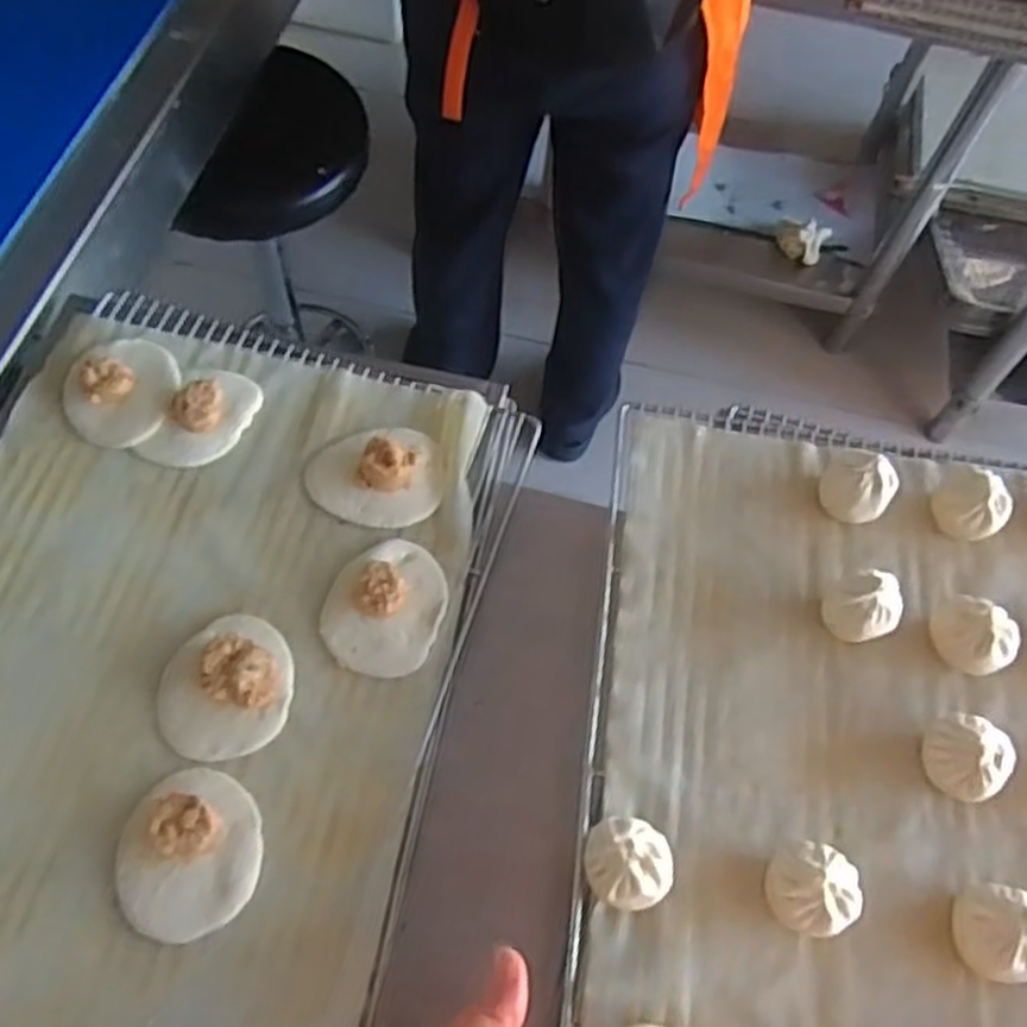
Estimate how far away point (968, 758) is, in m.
0.580
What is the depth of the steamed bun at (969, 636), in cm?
64.2
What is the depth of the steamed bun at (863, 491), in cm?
69.4
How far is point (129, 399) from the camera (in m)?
0.734
